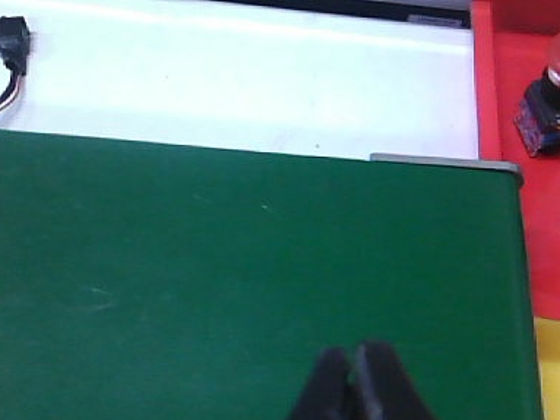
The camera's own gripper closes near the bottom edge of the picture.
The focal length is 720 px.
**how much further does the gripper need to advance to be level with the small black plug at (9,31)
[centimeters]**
The small black plug at (9,31): 36.5 cm.

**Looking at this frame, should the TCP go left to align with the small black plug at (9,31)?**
yes

